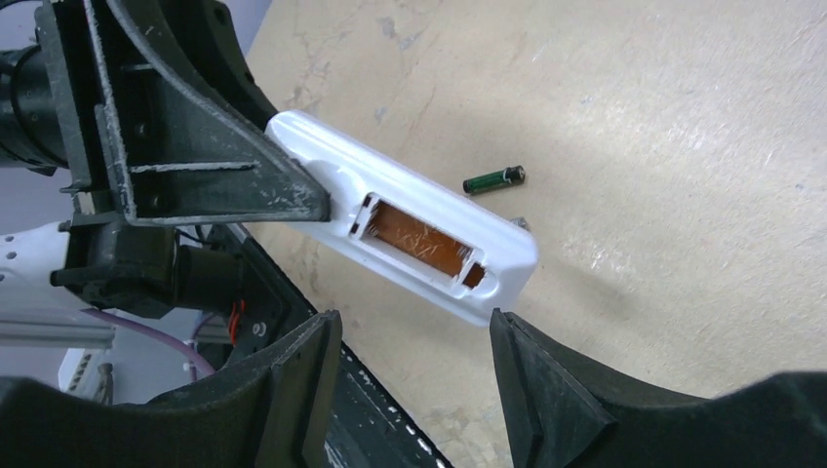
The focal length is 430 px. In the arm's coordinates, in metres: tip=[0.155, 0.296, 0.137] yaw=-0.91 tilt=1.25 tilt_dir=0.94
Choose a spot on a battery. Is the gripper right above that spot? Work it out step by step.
Battery: at (506, 177)
Going straight down, the gripper lands at: (556, 341)
Gap right in the picture ~ -0.018 m
Gap up in the picture ~ 0.104 m
Picture right, in the arm's axes = (cos(yaw), sin(yaw)) = (cos(-0.91), sin(-0.91)) = (0.614, -0.790)
Picture up, in the arm's axes = (-sin(yaw), cos(yaw)) = (0.790, 0.614)
Move = gap right * picture right + gap up * picture up = -0.018 * (0.614, -0.790) + 0.104 * (0.790, 0.614) = (0.071, 0.078) m
New position = tip + move = (0.155, 0.296) + (0.071, 0.078) = (0.226, 0.374) m
Length of the move = sqrt(0.071**2 + 0.078**2) = 0.105 m
Lined up (within 0.02 m)? 0.105 >= 0.02, so no
